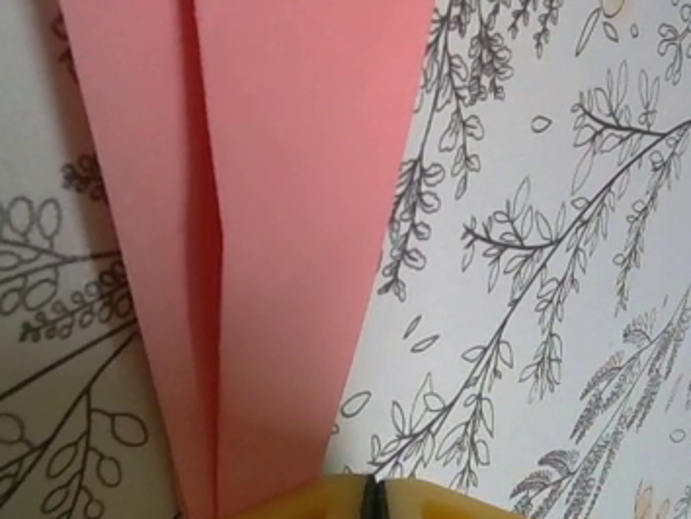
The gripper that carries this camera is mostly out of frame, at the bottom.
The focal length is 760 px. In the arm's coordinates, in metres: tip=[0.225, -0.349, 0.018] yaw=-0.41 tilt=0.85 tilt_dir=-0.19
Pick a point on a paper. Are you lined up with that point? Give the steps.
Paper: pixel (295, 55)
Spot straight below the gripper: (346, 496)
Gap right in the image ~ -0.009 m
Gap up in the image ~ 0.055 m
Image right, in the arm's axes = (cos(yaw), sin(yaw)) = (cos(-0.41), sin(-0.41)) = (0.917, -0.399)
Image up, in the arm's axes = (-sin(yaw), cos(yaw)) = (0.399, 0.917)
Move = gap right * image right + gap up * image up = -0.009 * (0.917, -0.399) + 0.055 * (0.399, 0.917) = (0.014, 0.054) m
New position = tip + move = (0.225, -0.349) + (0.014, 0.054) = (0.239, -0.295) m
Length of the move = sqrt(0.014**2 + 0.054**2) = 0.056 m
Lined up (within 0.02 m)? 0.056 >= 0.02, so no
